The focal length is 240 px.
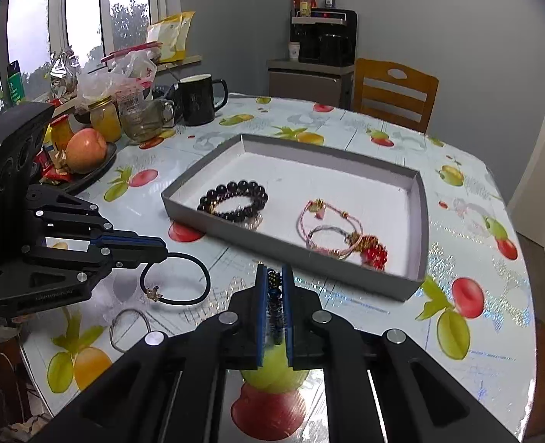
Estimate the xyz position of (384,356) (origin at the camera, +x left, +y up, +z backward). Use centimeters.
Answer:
(-3.6, -4.4, -6.1)

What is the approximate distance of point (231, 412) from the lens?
0.131m

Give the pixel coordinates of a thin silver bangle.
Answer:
(129,330)

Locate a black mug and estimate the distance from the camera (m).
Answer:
[198, 95], 0.469 m

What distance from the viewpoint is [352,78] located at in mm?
1110

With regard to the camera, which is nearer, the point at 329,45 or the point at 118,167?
the point at 118,167

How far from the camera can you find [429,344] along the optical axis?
0.157m

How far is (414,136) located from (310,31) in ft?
3.369

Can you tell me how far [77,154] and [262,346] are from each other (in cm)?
47.1

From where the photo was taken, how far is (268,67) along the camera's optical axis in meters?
1.060

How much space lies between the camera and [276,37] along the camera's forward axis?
1.210 meters

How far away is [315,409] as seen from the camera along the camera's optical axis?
13.2 cm

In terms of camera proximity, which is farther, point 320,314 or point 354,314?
point 354,314

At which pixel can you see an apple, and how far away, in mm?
(85, 151), 327 mm

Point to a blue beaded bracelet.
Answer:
(275, 305)

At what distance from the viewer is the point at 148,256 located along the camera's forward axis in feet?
0.516

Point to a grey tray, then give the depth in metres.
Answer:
[423,209], 0.237 metres

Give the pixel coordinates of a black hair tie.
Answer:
[177,278]

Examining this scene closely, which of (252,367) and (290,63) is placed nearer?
(252,367)

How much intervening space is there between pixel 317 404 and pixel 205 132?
1.687ft

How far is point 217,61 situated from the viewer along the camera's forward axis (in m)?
1.131

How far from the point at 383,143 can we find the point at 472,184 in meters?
0.210

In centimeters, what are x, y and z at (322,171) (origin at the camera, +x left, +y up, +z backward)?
(-7.6, 7.6, -34.9)
